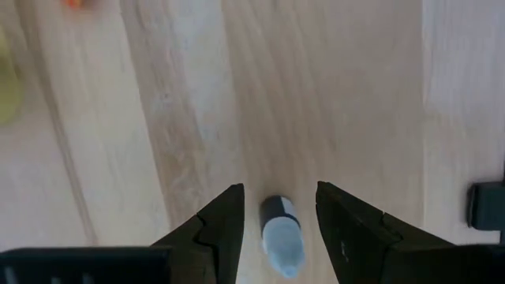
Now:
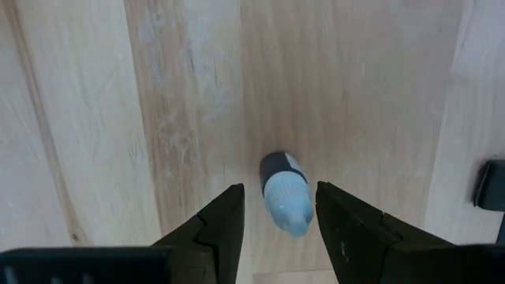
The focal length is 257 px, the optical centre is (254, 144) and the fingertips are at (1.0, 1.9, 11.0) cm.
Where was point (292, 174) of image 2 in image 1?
[287, 220]
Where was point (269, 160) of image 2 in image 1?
[267, 204]
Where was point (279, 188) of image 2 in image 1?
[275, 233]
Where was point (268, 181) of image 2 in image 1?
[266, 226]
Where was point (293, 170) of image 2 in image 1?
[288, 215]
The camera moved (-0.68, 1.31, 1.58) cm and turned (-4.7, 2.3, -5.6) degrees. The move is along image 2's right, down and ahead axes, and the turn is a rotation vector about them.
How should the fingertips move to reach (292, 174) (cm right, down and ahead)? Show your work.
Match in image 1: (287, 220)
Lens distortion: small
With the camera's turn undone = (287, 220) rotated by (4.7, -2.3, 5.6) degrees = (270, 200)
Disparity in y = 200 - 174 = 26 px
Pixels from centre = 200 - 144 = 56 px
Depth = (focal length * move down - pixels from centre * move ahead) / disparity = (257 * 1.31 - 56 * 1.58) / 26 = (336.67 - 88.48) / 26 = 248.19 / 26 = 9.5 cm
Right of the camera = (x - centre x) * depth / focal length = (292 - 254) * 9.5 / 257 = 1.4 cm
Down from the camera = (y - centre y) * depth / focal length = (174 - 144) * 9.5 / 257 = 1.1 cm
Offset = (right, down, depth) - fingertips = (1.4, 1.1, 9.5) - (1.0, 1.9, 11.0) = (0.4, -0.8, -1.5) cm
Between the fingers? maybe
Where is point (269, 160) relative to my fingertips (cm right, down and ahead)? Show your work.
Match in image 1: (267, 204)
Lens distortion: small
With the camera's turn undone = (267, 204) rotated by (4.7, -2.3, 5.6) degrees = (252, 183)
Disparity in y = 183 - 160 = 23 px
Pixels from centre = 183 - 144 = 39 px
Depth = (focal length * move down - pixels from centre * move ahead) / disparity = (257 * 1.31 - 39 * 1.58) / 23 = (336.67 - 61.62) / 23 = 275.05 / 23 = 12.0 cm
Right of the camera = (x - centre x) * depth / focal length = (269 - 254) * 12.0 / 257 = 0.7 cm
Down from the camera = (y - centre y) * depth / focal length = (160 - 144) * 12.0 / 257 = 0.7 cm
Offset = (right, down, depth) - fingertips = (0.7, 0.7, 12.0) - (1.0, 1.9, 11.0) = (-0.3, -1.2, 1.0) cm
Between the fingers? maybe
